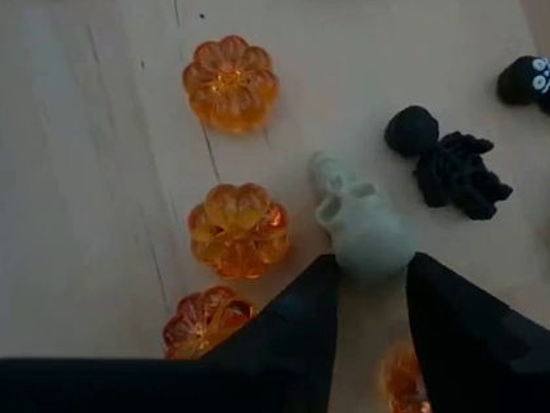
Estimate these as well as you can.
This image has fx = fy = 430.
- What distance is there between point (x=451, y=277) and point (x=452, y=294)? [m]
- 0.009 m
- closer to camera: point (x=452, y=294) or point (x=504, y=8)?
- point (x=452, y=294)
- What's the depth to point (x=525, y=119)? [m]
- 0.111 m
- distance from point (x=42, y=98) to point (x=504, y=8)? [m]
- 0.127 m
